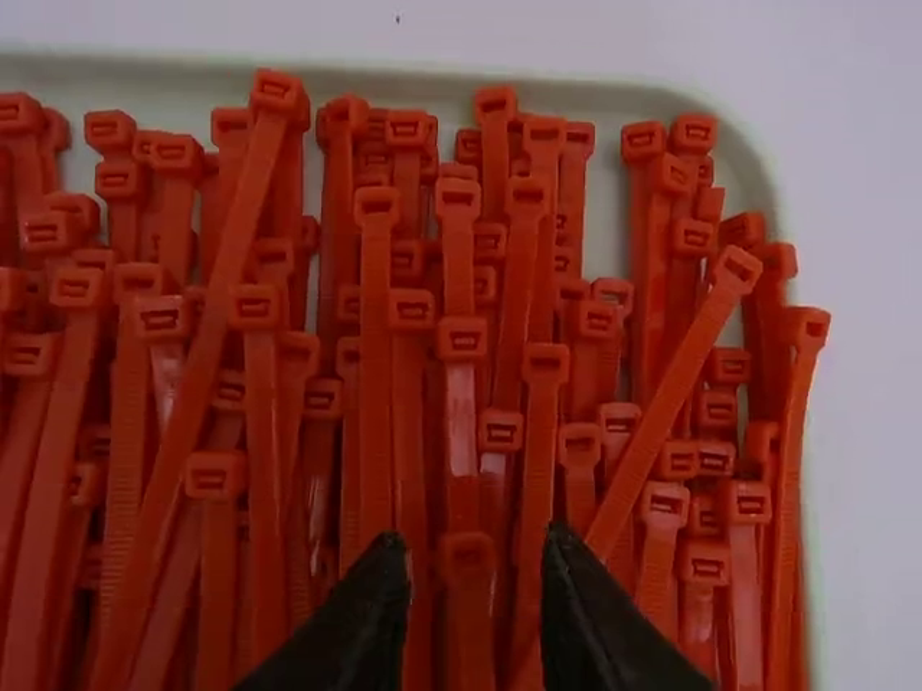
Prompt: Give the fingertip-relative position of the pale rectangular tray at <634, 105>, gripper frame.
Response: 38mm to the right / 66mm up / 75mm forward

